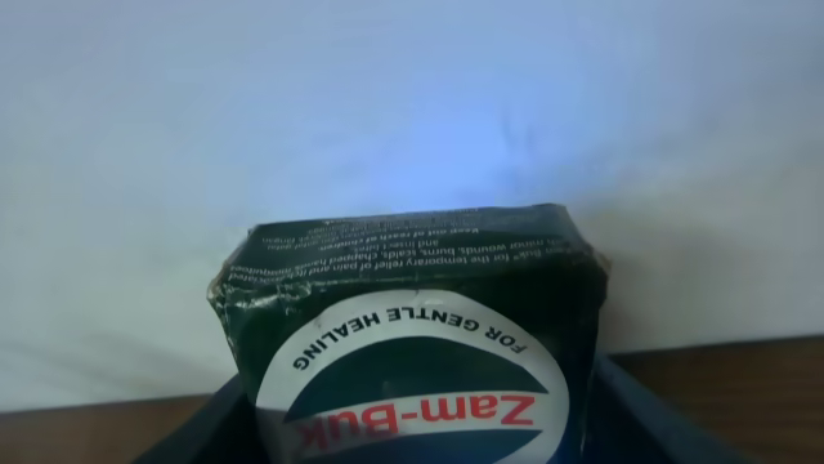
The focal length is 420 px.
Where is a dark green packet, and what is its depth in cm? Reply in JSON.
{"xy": [410, 320], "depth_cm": 6.3}
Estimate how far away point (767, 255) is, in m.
0.189
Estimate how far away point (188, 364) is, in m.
0.315
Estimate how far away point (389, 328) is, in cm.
6.4
